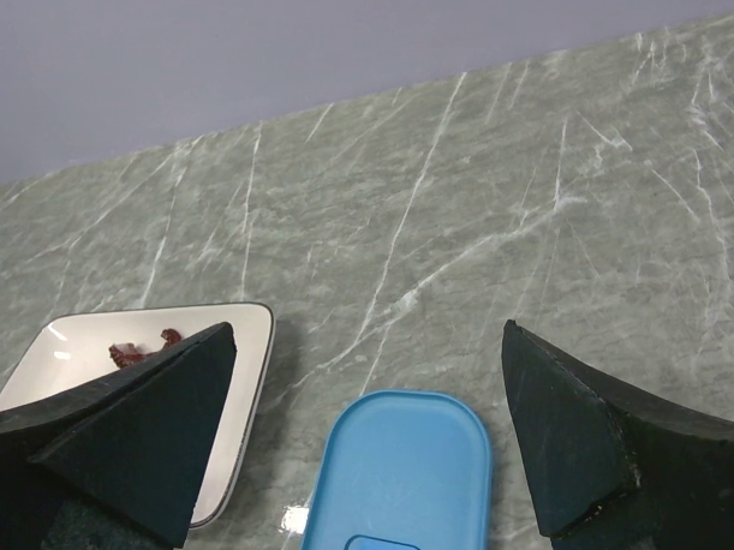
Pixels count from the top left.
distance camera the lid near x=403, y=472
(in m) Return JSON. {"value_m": 0.272}
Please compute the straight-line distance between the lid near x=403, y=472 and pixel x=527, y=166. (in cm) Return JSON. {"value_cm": 25.6}
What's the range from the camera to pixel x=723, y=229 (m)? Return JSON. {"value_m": 0.293}
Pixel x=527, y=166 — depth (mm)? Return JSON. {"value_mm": 381}
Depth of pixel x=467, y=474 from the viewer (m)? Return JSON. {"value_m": 0.257}
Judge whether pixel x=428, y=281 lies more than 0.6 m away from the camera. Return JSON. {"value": false}
